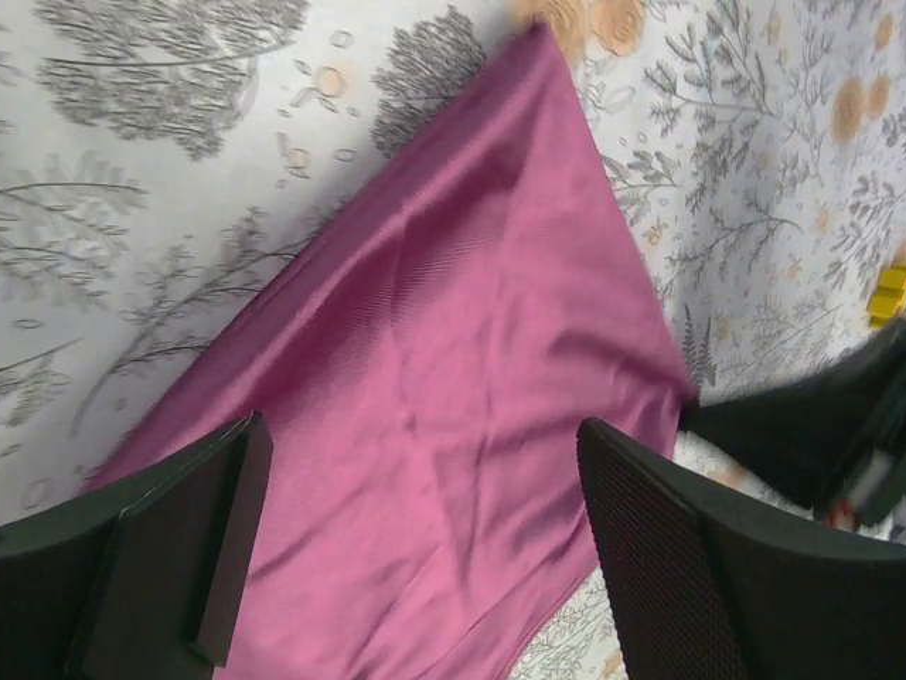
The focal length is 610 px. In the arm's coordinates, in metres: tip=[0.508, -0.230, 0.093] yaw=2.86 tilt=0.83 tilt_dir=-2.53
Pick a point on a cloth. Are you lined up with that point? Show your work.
Cloth: pixel (456, 326)
Spot straight below the gripper: (303, 358)
Error right in the picture ~ 0.066 m
Error up in the picture ~ 0.002 m
Picture right, in the arm's axes = (cos(yaw), sin(yaw)) = (cos(2.86), sin(2.86)) = (-0.961, 0.278)
Picture up, in the arm's axes = (-sin(yaw), cos(yaw)) = (-0.278, -0.961)
Move = error right * picture right + error up * picture up = 0.066 * (-0.961, 0.278) + 0.002 * (-0.278, -0.961) = (-0.064, 0.016) m
Goal = tip + move = (0.508, -0.230) + (-0.064, 0.016) = (0.444, -0.214) m
Distance to move = sqrt((-0.064)**2 + 0.016**2) = 0.066 m
Lined up (within 0.02 m)? 0.066 >= 0.02, so no
